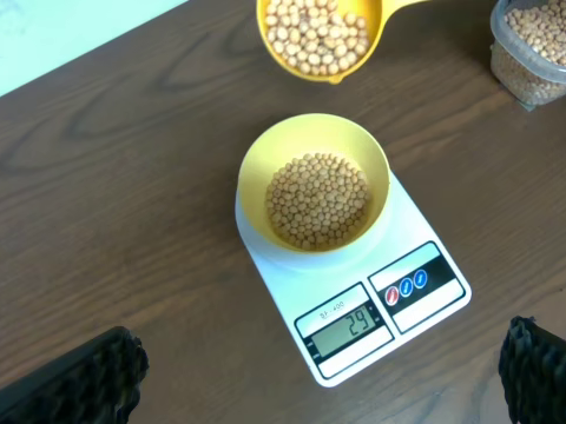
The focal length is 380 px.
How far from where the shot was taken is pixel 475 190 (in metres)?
0.358

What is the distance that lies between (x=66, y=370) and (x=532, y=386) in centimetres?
9.4

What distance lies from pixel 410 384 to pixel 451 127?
25.5 centimetres

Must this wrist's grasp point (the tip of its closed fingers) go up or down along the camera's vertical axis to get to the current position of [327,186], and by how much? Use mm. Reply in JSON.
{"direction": "up", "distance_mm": 56}

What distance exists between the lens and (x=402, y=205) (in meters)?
0.342

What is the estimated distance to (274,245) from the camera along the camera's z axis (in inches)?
11.94

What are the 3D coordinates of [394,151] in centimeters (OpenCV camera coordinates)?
(11.6, -6.3, 38.6)

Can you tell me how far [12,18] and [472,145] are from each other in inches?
19.85

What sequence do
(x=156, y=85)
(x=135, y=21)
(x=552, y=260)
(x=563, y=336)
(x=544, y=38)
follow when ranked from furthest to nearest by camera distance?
(x=135, y=21) > (x=156, y=85) > (x=544, y=38) > (x=552, y=260) > (x=563, y=336)

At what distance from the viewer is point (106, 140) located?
45.0cm

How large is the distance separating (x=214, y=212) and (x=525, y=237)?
0.989 ft

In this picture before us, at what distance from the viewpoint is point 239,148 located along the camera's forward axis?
418mm

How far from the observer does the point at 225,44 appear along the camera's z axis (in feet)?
1.552

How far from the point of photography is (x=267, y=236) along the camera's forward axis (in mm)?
297

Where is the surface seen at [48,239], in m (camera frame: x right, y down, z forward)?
(-0.238, 0.029, 0.418)

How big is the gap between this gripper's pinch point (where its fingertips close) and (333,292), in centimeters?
23.7

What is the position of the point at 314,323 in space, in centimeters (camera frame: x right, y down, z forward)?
(2.7, 9.4, 32.2)

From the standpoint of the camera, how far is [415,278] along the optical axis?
12.62 inches

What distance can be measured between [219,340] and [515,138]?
0.352m

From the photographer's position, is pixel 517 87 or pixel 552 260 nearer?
pixel 552 260

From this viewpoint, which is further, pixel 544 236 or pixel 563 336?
pixel 544 236

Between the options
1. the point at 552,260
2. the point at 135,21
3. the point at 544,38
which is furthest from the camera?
the point at 135,21

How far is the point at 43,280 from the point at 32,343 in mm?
59

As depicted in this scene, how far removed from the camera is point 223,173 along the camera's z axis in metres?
0.411

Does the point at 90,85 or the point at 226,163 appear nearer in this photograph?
the point at 226,163

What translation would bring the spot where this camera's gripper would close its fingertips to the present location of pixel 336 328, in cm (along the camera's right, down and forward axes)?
(3.7, 6.4, 22.4)

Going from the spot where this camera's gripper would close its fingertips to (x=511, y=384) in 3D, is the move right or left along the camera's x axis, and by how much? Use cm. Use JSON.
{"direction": "right", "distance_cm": 4.5}
